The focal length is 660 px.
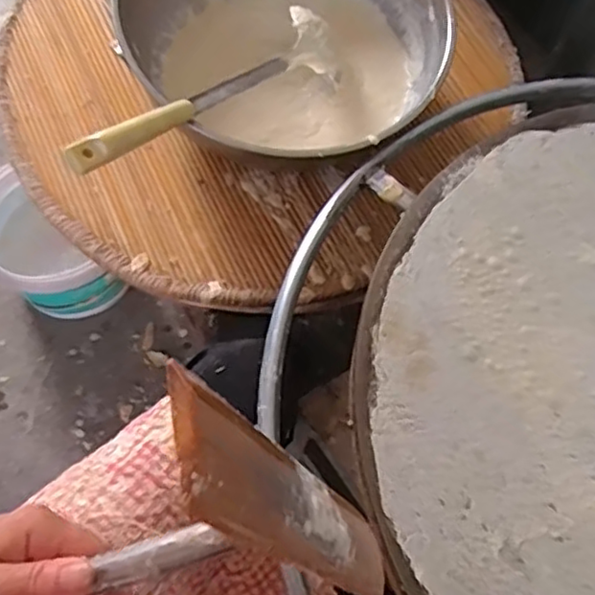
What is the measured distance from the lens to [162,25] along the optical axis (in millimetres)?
754

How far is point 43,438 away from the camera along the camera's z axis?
1059mm

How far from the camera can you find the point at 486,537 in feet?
1.535

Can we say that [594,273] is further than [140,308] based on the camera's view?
No

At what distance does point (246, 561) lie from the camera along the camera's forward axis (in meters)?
0.573

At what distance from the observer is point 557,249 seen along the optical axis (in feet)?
1.837

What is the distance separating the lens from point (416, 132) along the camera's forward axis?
2.148 feet

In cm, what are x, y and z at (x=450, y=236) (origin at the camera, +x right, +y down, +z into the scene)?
(13.0, -5.2, 56.0)

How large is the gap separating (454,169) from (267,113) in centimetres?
23.5

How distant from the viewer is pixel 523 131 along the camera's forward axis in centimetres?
60.7

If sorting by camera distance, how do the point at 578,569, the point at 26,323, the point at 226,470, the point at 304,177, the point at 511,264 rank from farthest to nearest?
1. the point at 26,323
2. the point at 304,177
3. the point at 511,264
4. the point at 578,569
5. the point at 226,470

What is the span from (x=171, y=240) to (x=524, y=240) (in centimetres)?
35.6

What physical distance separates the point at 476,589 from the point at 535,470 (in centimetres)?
9.4

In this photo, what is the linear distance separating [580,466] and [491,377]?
3.44 inches

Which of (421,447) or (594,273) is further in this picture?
(594,273)

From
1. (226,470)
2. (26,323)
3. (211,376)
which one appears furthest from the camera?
(26,323)

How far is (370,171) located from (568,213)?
0.594ft

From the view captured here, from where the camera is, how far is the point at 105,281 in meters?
1.052

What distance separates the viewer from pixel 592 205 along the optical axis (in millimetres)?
580

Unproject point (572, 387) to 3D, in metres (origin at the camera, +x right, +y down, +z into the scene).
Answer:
(0.211, 0.069, 0.515)

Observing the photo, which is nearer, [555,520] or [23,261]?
[555,520]

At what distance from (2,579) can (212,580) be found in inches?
10.28

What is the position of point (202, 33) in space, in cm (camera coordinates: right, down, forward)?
(-11.2, -31.3, 76.4)
